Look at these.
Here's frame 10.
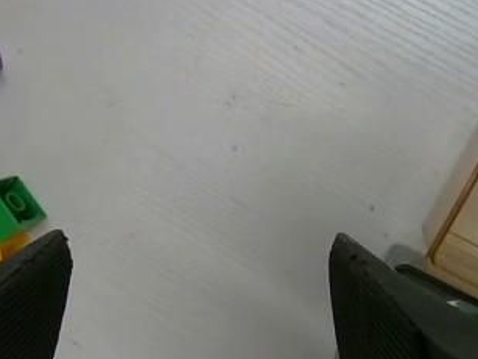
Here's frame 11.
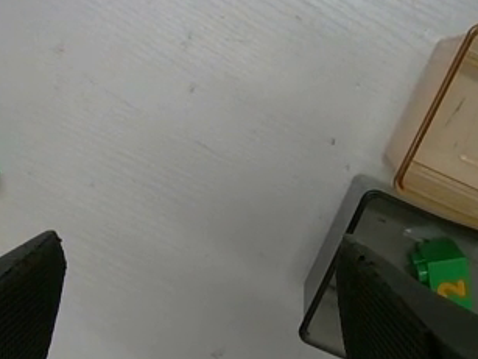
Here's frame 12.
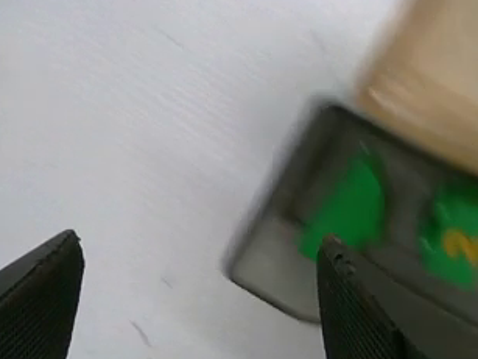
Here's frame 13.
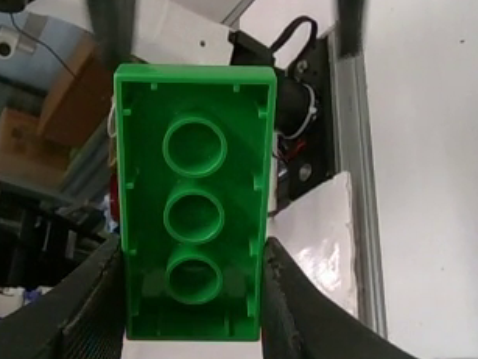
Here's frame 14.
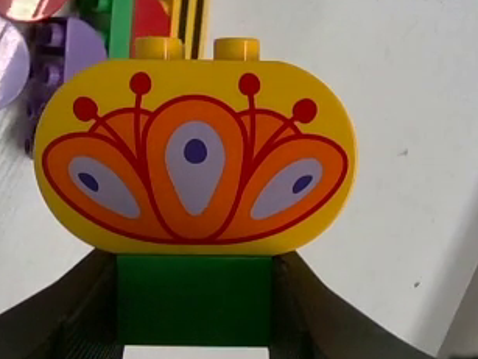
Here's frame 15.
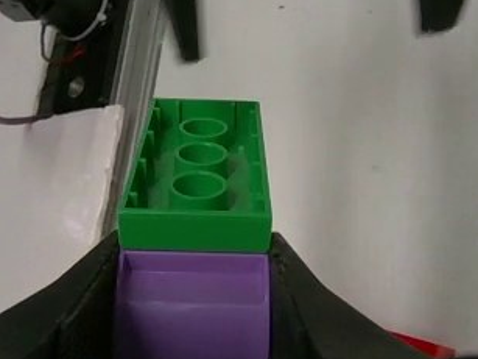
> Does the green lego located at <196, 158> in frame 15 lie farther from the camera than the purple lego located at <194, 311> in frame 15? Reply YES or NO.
YES
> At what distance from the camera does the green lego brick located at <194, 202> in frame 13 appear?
around 131 millimetres
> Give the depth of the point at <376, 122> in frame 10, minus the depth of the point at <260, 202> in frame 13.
195 millimetres
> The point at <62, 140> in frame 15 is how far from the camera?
around 565 millimetres
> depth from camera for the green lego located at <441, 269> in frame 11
around 309 millimetres
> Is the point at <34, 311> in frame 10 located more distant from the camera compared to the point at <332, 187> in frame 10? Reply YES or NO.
NO
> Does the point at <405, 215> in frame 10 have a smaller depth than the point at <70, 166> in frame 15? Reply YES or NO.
YES
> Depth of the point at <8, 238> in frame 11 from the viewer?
around 362 millimetres
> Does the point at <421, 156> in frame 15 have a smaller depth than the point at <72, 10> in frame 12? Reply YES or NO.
NO
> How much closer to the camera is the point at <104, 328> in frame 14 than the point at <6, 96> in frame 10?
253 millimetres
